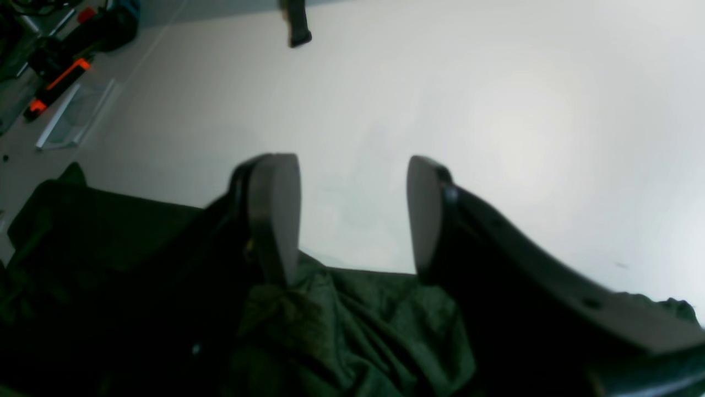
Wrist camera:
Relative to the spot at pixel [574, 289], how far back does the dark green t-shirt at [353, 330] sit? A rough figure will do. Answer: The dark green t-shirt at [353, 330] is farther by 141 mm.
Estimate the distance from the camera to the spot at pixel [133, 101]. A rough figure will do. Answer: 414 mm.
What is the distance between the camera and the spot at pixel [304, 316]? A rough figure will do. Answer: 200 mm.
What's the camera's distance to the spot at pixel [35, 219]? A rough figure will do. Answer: The depth is 340 mm.
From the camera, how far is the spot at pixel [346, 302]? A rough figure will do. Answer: 212 mm from the camera.
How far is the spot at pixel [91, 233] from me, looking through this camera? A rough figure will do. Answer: The spot at pixel [91, 233] sits about 308 mm away.
